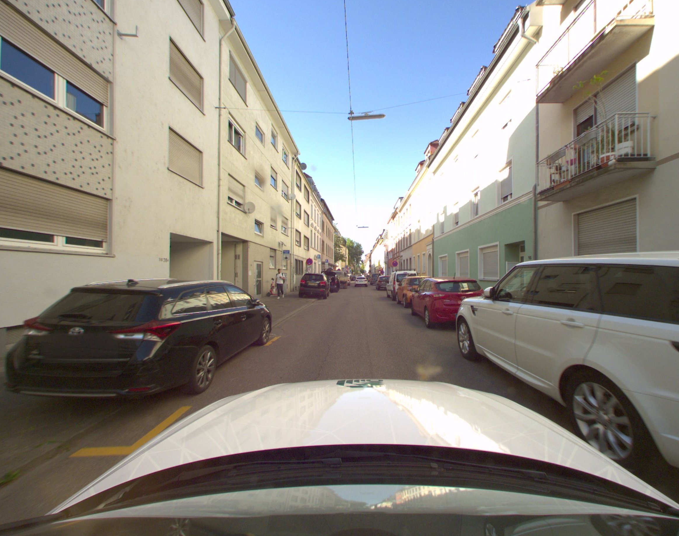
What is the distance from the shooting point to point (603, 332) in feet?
7.04

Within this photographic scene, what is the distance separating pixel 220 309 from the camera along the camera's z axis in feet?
14.6

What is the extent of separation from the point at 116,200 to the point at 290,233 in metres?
17.7

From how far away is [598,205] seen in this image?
22.2 feet

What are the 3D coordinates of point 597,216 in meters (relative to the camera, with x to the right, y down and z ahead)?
(6.68, -1.32, 6.97)

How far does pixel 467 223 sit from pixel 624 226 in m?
9.27

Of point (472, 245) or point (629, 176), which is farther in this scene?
point (472, 245)

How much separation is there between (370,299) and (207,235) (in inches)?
396

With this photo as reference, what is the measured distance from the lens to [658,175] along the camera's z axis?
5362mm

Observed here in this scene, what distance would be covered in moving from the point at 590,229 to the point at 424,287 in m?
4.66

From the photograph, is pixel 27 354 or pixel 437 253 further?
pixel 437 253

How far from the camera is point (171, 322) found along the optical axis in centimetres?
345

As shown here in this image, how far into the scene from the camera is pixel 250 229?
16.0 meters

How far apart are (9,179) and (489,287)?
27.1 ft

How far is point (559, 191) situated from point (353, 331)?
6.55 metres

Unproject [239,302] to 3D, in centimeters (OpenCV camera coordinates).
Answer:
(-179, 62, 529)

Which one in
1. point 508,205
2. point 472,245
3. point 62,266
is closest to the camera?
point 62,266

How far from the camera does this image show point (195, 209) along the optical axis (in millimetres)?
10733

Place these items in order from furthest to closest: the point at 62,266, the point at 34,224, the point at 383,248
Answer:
the point at 383,248
the point at 62,266
the point at 34,224

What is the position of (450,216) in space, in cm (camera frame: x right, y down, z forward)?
(738, -335, 1835)

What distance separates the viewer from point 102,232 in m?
7.08

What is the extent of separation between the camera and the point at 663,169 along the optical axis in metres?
5.27

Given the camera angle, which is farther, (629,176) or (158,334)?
(629,176)
